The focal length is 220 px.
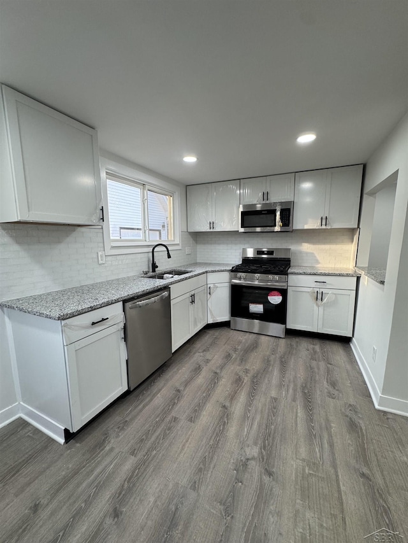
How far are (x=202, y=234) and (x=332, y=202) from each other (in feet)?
7.07

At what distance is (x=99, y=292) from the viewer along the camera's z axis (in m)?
1.90

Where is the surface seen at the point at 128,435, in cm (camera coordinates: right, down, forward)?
(-54, 117, 157)

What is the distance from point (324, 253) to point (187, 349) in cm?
249

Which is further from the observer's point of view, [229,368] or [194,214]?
[194,214]

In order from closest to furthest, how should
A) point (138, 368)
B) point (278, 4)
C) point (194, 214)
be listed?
point (278, 4) < point (138, 368) < point (194, 214)

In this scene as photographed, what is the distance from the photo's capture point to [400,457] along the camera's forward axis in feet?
4.57

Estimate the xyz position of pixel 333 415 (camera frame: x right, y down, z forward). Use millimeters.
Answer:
(1017, 1129, 1728)

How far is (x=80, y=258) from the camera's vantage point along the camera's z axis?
2.13 meters

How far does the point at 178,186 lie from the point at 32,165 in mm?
2383

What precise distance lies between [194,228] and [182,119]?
7.08ft

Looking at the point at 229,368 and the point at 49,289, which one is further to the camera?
the point at 229,368

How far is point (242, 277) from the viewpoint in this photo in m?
3.24

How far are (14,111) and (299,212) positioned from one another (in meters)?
3.15

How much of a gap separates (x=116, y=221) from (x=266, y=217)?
2115 millimetres

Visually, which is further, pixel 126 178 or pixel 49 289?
pixel 126 178

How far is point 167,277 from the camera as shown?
286cm

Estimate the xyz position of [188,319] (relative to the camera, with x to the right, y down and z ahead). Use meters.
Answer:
(-0.20, 0.62, 2.85)

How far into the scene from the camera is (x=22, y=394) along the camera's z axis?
1.73m

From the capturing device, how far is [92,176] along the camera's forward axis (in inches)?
74.6

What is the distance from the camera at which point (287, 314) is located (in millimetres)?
3154

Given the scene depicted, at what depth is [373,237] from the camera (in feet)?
8.84

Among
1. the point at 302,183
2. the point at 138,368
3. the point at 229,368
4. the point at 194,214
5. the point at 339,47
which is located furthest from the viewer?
the point at 194,214
